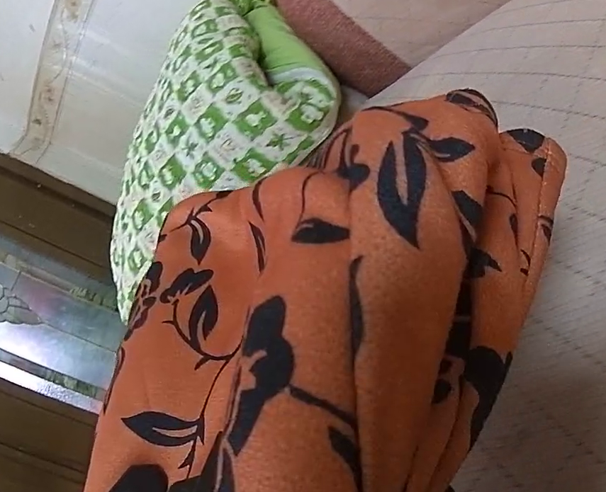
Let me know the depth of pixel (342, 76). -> approx. 57.9 centimetres
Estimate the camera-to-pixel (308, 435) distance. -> approx. 6.8 centimetres
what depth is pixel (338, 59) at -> approx. 55.0 centimetres
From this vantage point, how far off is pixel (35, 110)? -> approx. 106.9 centimetres
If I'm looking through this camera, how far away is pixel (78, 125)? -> approx. 111.9 centimetres
